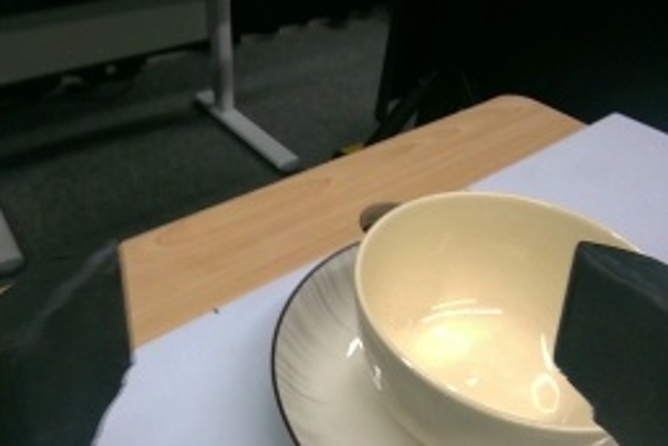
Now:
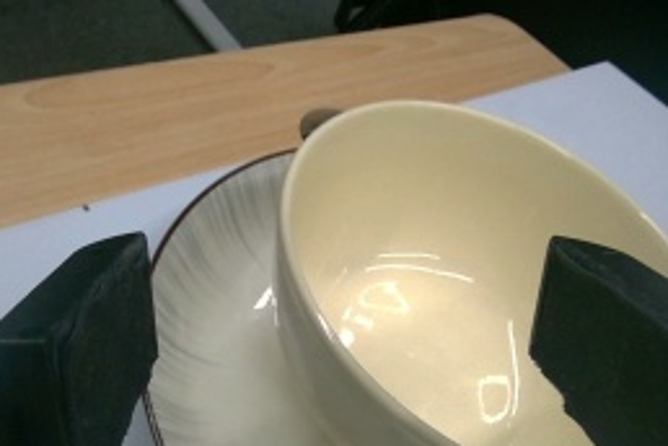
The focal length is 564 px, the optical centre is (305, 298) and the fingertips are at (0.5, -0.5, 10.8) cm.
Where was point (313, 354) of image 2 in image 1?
[393, 370]
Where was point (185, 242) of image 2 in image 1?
[292, 321]
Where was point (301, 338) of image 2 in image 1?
[383, 362]
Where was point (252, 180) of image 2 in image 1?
[331, 270]
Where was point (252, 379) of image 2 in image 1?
[356, 411]
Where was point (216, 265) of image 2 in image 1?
[316, 334]
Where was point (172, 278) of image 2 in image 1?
[288, 347]
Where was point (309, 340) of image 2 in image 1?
[388, 362]
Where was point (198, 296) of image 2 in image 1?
[307, 358]
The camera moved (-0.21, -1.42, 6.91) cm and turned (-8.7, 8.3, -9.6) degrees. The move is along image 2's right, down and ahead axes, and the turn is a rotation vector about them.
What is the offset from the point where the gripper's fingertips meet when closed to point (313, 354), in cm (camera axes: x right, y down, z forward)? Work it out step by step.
In image 1: (393, 370)
Lens distortion: small
With the camera's turn undone = (393, 370) rotated by (8.7, -8.3, 9.6) degrees = (305, 291)
Disparity in y = 291 - 354 = -63 px
Pixels from centre = 291 - 298 = -7 px
Depth = (focal length * move down - pixels from centre * move ahead) / disparity = (564 * (-1.42) - (-7) * 6.91) / (-63) = (-800.88 - (-48.37)) / (-63) = -752.51 / (-63) = 11.9 cm
Right of the camera = (x - centre x) * depth / focal length = (313 - 305) * 11.9 / 564 = 0.2 cm
Down from the camera = (y - centre y) * depth / focal length = (354 - 298) * 11.9 / 564 = 1.2 cm
Offset = (right, down, depth) - fingertips = (0.2, 1.2, 11.9) - (0.5, -0.5, 10.8) = (-0.3, 1.7, 1.1) cm
Is that point where the fingertips would close? no
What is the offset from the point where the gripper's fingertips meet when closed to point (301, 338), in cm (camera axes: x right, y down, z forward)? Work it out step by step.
In image 1: (383, 362)
Lens distortion: small
With the camera's turn undone = (383, 362) rotated by (8.7, -8.3, 9.6) degrees = (296, 281)
Disparity in y = 281 - 338 = -57 px
Pixels from centre = 281 - 298 = -17 px
Depth = (focal length * move down - pixels from centre * move ahead) / disparity = (564 * (-1.42) - (-17) * 6.91) / (-57) = (-800.88 - (-117.47)) / (-57) = -683.41 / (-57) = 12.0 cm
Right of the camera = (x - centre x) * depth / focal length = (301 - 305) * 12.0 / 564 = -0.1 cm
Down from the camera = (y - centre y) * depth / focal length = (338 - 298) * 12.0 / 564 = 0.9 cm
Offset = (right, down, depth) - fingertips = (-0.1, 0.9, 12.0) - (0.5, -0.5, 10.8) = (-0.6, 1.4, 1.2) cm
Is that point where the fingertips would close? maybe
